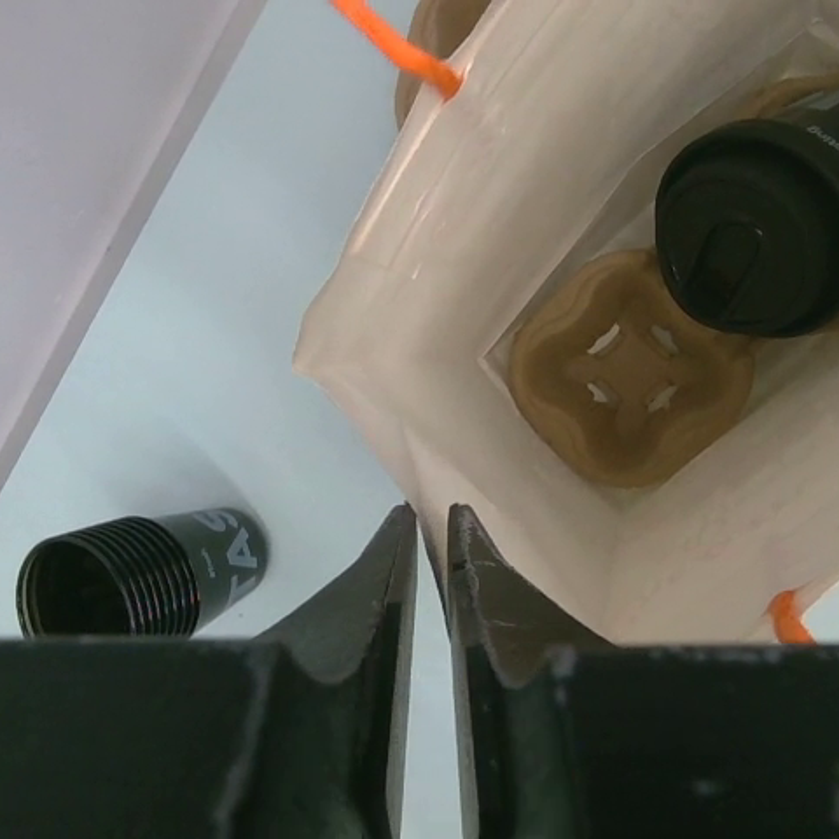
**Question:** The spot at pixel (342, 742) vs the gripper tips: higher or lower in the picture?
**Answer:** Lower

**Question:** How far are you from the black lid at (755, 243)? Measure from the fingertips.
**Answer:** About 182 mm

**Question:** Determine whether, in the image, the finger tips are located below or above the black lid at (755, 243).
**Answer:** Below

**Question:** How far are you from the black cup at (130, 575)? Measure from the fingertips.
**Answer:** About 271 mm

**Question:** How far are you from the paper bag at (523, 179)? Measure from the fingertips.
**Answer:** About 145 mm

